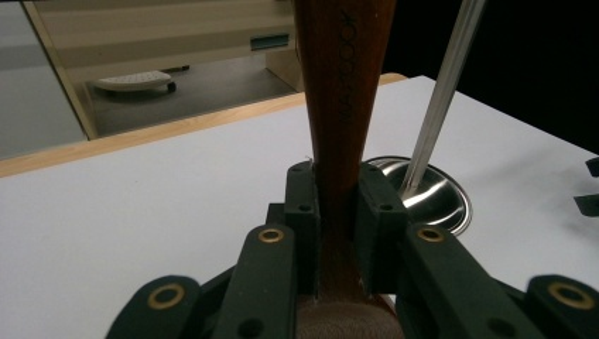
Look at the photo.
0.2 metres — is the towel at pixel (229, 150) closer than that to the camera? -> not in frame
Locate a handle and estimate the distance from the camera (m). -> (342, 106), 0.077 metres
